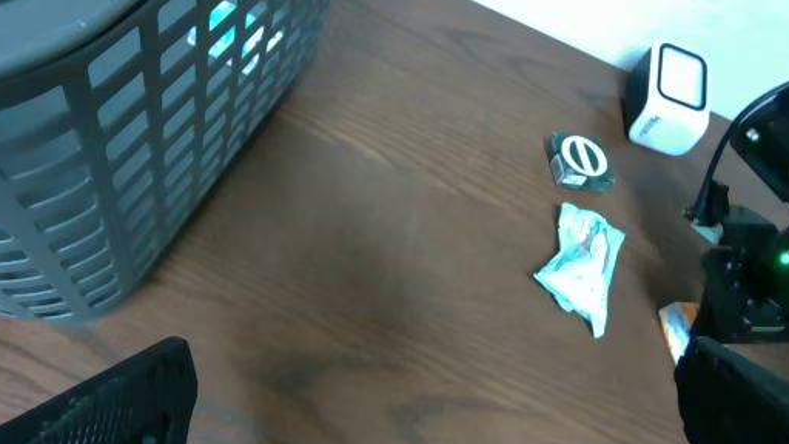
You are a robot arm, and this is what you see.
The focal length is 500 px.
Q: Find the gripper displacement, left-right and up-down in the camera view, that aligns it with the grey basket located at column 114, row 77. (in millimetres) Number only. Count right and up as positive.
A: -114, +30
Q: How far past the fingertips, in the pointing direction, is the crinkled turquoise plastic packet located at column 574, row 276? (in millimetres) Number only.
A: 295
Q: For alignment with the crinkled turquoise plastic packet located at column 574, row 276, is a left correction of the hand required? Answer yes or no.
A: no
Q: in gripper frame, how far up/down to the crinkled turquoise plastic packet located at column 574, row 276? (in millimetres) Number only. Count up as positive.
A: -191
